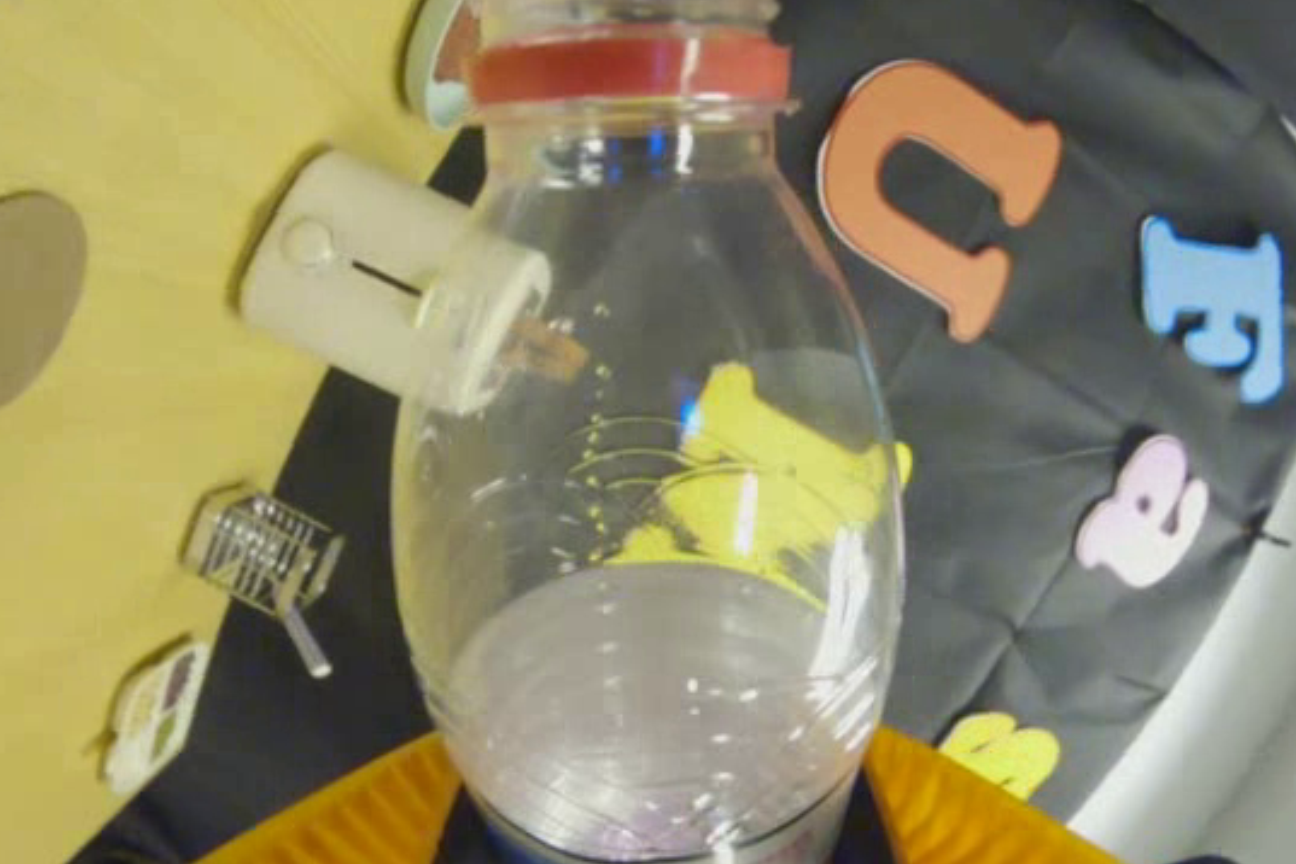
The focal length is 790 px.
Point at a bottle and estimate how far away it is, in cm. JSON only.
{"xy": [648, 454], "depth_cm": 7.4}
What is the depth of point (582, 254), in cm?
7.4
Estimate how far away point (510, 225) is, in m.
0.077
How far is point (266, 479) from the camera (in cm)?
62.4
